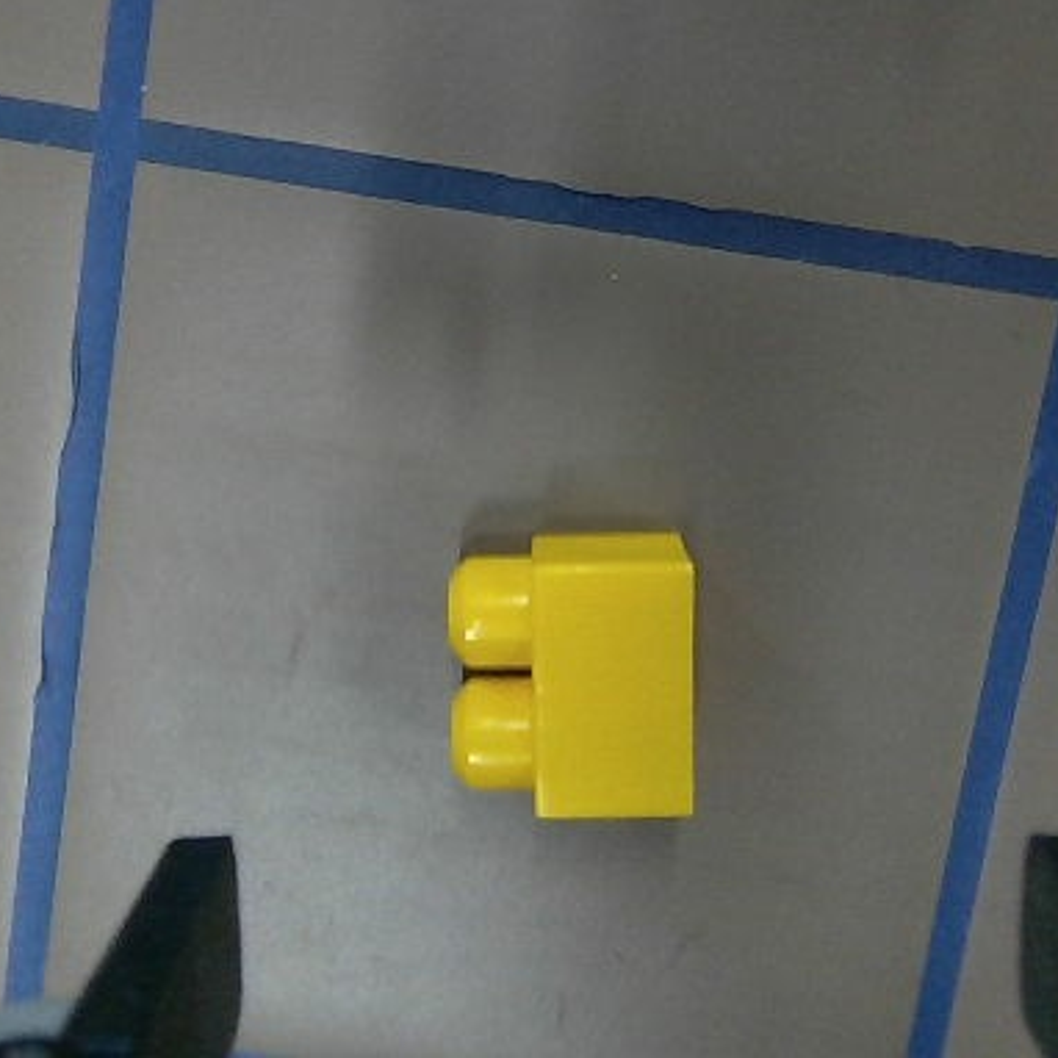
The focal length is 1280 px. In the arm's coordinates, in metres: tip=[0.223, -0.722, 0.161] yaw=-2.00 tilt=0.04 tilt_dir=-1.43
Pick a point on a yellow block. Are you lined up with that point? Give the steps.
Yellow block: pixel (571, 627)
Spot straight below the gripper: (581, 597)
Gap right in the picture: about -0.002 m
Gap up in the picture: about -0.008 m
Picture right, in the arm's axes = (cos(yaw), sin(yaw)) = (cos(-2.00), sin(-2.00)) = (-0.416, -0.909)
Picture up, in the arm's axes = (-sin(yaw), cos(yaw)) = (0.909, -0.416)
Move = gap right * picture right + gap up * picture up = -0.002 * (-0.416, -0.909) + (-0.008) * (0.909, -0.416) = (-0.006, 0.005) m
New position = tip + move = (0.223, -0.722) + (-0.006, 0.005) = (0.217, -0.717) m
Length of the move = sqrt((-0.006)^2 + 0.005^2) = 0.008 m
Lined up (within 0.02 m)? 0.008 < 0.02, so yes
